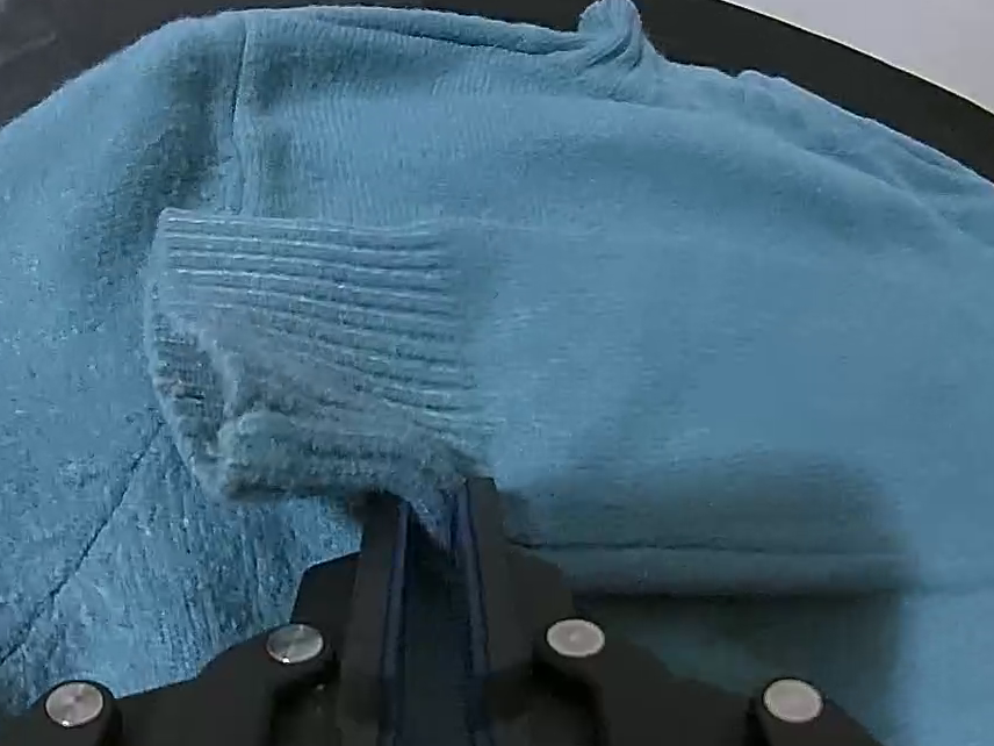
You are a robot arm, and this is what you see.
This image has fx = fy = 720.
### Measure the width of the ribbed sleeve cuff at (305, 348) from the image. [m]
roughly 0.064 meters

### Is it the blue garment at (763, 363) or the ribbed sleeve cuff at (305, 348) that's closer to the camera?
the ribbed sleeve cuff

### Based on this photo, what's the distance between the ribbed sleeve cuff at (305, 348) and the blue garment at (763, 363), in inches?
roughly 4.6 inches

